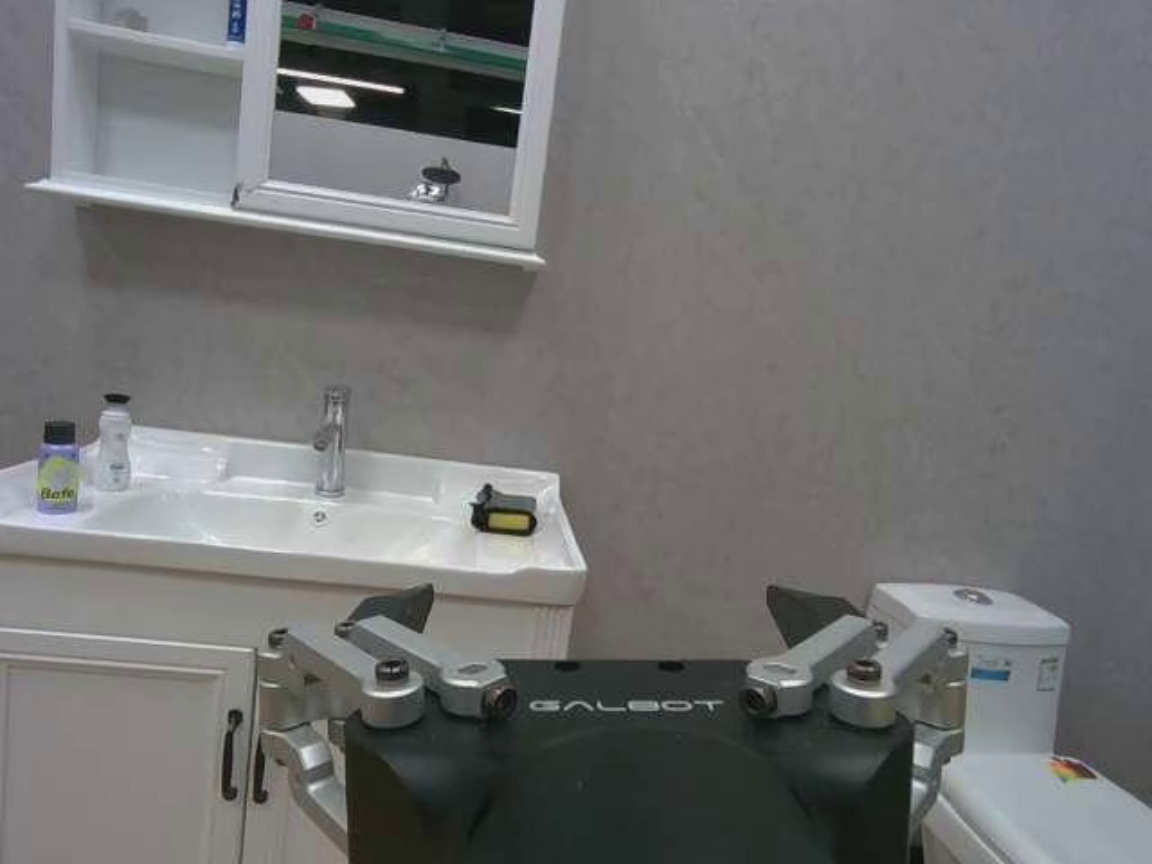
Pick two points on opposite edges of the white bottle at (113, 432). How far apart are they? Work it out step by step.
Physical size ≈ 14.5 cm
Edges: (113, 395), (113, 490)
Apparent size = 490 - 395 = 95 px
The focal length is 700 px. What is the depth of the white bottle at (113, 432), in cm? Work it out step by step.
Distance = focal length * physical size / apparent size = 700 * 14.5 / 95 = 106.8 cm
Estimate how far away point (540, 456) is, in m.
1.286
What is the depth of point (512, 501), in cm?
115.3
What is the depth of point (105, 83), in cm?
108.9
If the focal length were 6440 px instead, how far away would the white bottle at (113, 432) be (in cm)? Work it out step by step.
Distance = focal length * physical size / apparent size = 6440 * 14.5 / 95 = 982.9 cm
